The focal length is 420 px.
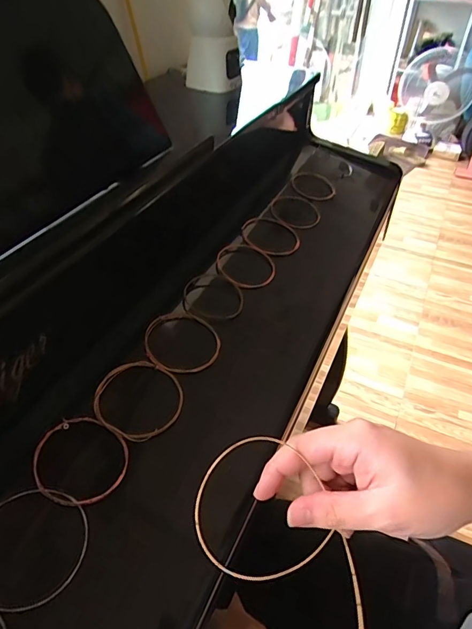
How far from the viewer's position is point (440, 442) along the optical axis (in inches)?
47.20

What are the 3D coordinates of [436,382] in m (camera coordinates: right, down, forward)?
(0.623, 0.212, 1.305)

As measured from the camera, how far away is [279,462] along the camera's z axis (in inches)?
10.33

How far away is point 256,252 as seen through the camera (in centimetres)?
51.4

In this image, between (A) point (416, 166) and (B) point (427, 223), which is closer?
(B) point (427, 223)

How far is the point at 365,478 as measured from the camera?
0.25 metres

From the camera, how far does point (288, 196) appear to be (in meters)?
0.61

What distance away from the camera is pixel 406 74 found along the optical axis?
2.14m

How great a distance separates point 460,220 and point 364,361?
93.8 cm

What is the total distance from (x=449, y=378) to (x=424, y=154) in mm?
1315

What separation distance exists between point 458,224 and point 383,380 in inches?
36.66

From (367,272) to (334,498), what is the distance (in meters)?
1.48

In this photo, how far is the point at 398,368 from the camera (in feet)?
4.43

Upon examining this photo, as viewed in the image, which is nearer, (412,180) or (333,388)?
(333,388)

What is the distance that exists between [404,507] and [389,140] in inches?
92.95

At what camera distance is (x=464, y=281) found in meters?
1.60

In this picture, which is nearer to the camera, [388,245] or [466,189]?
[388,245]

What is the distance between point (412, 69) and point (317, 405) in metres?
1.82

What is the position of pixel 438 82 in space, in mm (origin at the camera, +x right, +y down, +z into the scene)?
(865, -994, 1803)

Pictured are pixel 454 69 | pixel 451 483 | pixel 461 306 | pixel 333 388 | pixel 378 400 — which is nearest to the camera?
pixel 451 483

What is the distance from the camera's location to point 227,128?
0.68 m

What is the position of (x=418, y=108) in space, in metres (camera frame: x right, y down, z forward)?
(0.885, -0.999, 2.038)

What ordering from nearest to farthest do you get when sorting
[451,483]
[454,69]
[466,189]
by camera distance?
[451,483], [454,69], [466,189]
